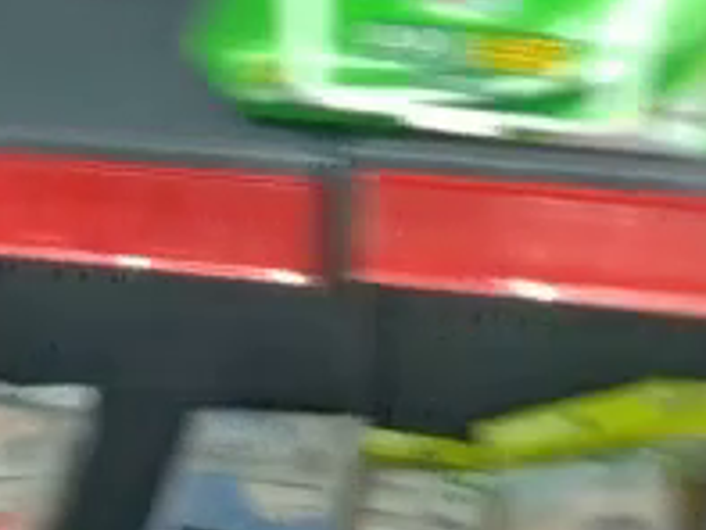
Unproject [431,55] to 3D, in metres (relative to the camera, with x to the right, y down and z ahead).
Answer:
(0.025, -0.070, 0.417)

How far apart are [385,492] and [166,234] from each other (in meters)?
0.415

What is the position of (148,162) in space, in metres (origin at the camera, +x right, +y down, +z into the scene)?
(-0.079, -0.038, 0.448)

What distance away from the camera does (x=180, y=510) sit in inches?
30.76

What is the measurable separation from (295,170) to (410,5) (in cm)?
7.5

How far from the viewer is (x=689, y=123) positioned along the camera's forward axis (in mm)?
426

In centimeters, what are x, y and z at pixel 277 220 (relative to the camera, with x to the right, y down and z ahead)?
(-3.0, -1.6, 44.4)

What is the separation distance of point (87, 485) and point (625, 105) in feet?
1.871

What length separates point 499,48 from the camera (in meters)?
0.410

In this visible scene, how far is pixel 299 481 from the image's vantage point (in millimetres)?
809

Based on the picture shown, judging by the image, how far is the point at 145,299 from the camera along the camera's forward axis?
906 mm

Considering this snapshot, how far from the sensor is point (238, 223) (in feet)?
1.463

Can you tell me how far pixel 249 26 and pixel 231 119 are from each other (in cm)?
4.3

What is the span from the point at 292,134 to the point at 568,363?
0.458 metres

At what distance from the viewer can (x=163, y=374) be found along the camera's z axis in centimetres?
94.0

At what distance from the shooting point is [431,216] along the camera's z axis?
1.429 ft

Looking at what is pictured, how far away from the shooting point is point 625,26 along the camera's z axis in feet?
1.310
